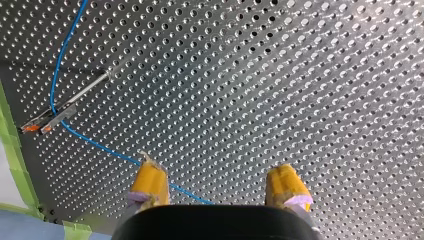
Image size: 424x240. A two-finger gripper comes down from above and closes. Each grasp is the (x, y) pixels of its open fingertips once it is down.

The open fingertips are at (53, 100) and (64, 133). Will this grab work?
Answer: Yes

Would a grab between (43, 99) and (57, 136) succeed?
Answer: Yes

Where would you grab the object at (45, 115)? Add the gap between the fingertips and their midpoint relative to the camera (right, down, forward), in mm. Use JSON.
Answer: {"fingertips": [[44, 105], [55, 131]], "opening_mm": 34, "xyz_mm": [-190, -11, 354]}

